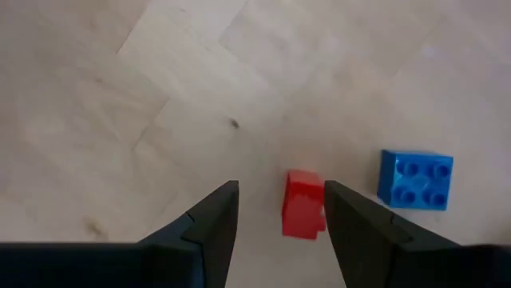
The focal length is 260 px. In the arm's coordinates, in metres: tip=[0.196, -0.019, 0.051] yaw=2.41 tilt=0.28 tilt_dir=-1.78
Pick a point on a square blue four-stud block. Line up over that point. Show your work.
Square blue four-stud block: pixel (415, 179)
Where the gripper would land: (286, 163)
Error right in the image: about 0.071 m
Error up in the image: about -0.004 m
Image right, in the arm's axes = (cos(yaw), sin(yaw)) = (cos(2.41), sin(2.41)) = (-0.744, 0.668)
Image up, in the arm's axes = (-sin(yaw), cos(yaw)) = (-0.668, -0.744)
Move = error right * image right + error up * image up = 0.071 * (-0.744, 0.668) + (-0.004) * (-0.668, -0.744) = (-0.050, 0.050) m
Goal = tip + move = (0.196, -0.019) + (-0.050, 0.050) = (0.146, 0.031) m
Length of the move = sqrt((-0.050)^2 + 0.050^2) = 0.071 m
Lined up already (within 0.02 m)? 0.071 >= 0.02, so no
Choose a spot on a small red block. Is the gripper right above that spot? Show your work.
Small red block: pixel (303, 214)
Where the gripper would land: (286, 163)
Error right in the image: about 0.011 m
Error up in the image: about -0.025 m
Image right, in the arm's axes = (cos(yaw), sin(yaw)) = (cos(2.41), sin(2.41)) = (-0.744, 0.668)
Image up, in the arm's axes = (-sin(yaw), cos(yaw)) = (-0.668, -0.744)
Move = error right * image right + error up * image up = 0.011 * (-0.744, 0.668) + (-0.025) * (-0.668, -0.744) = (0.009, 0.026) m
Goal = tip + move = (0.196, -0.019) + (0.009, 0.026) = (0.205, 0.007) m
Length of the move = sqrt(0.009^2 + 0.026^2) = 0.028 m
Lined up (within 0.02 m)? 0.028 >= 0.02, so no
